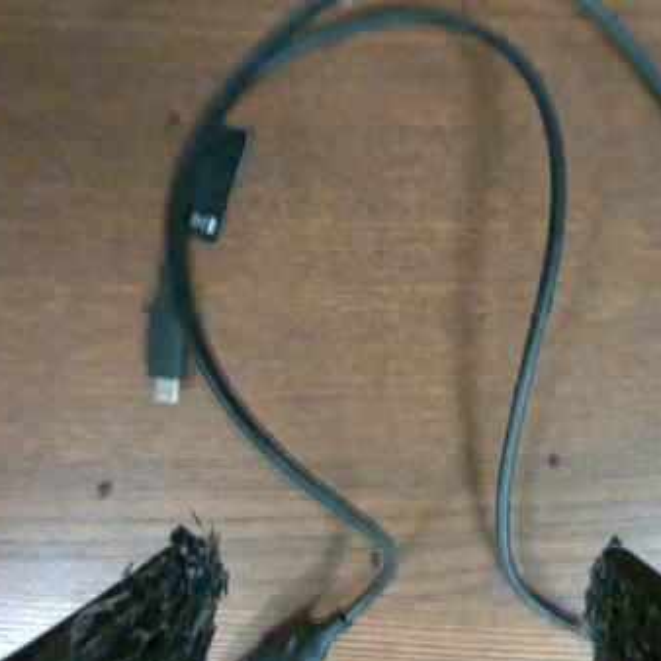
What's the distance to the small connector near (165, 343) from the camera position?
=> 0.19 m
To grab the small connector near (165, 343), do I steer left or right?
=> Left
